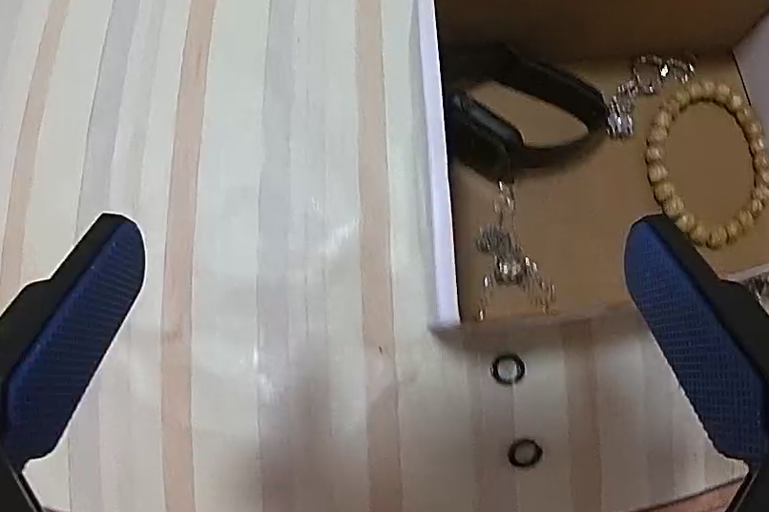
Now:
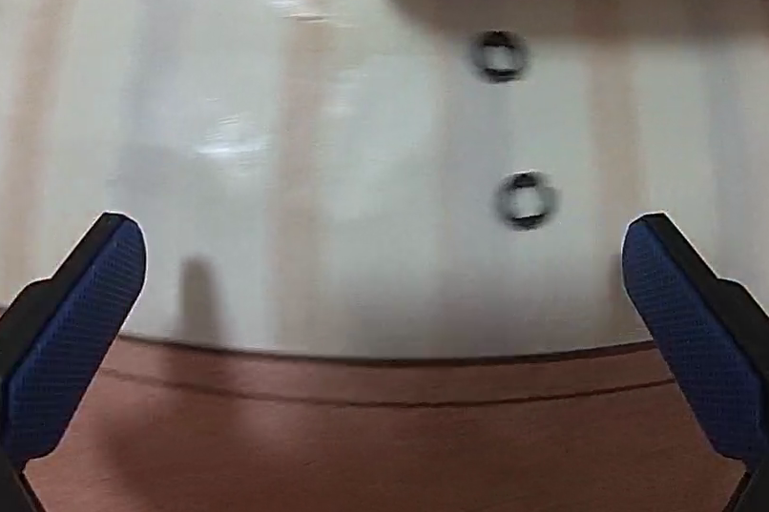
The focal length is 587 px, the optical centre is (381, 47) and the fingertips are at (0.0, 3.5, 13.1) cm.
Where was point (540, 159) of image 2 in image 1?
[532, 430]
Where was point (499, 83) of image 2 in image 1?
[506, 385]
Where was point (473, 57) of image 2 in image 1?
[490, 370]
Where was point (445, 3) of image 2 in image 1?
[471, 335]
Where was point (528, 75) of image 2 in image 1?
[526, 379]
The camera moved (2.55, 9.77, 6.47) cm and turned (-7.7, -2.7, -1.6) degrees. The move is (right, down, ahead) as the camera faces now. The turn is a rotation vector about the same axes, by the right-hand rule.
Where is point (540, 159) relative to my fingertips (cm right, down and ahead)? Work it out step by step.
Match in image 1: (532, 430)
Lens distortion: too large to triangulate
Depth by eye: about 14.1 cm
Right of the camera: about 4.0 cm
Down from the camera: about 2.8 cm
From the fingertips = (right, down, depth) - fingertips = (4.0, 2.8, 14.1) - (0.0, 3.5, 13.1) = (4.0, -0.7, 1.0) cm
Between the fingers? maybe
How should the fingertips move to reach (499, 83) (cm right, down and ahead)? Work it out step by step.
Match in image 1: (506, 385)
Lens distortion: too large to triangulate
Depth by eye: about 14.8 cm
Right of the camera = (x - centre x) * depth / focal length = (499 - 381) * 14.8 / 587 = 3.0 cm
Down from the camera = (y - centre y) * depth / focal length = (83 - 47) * 14.8 / 587 = 0.9 cm
From the fingertips = (right, down, depth) - fingertips = (3.0, 0.9, 14.8) - (0.0, 3.5, 13.1) = (3.0, -2.6, 1.7) cm
Between the fingers? no
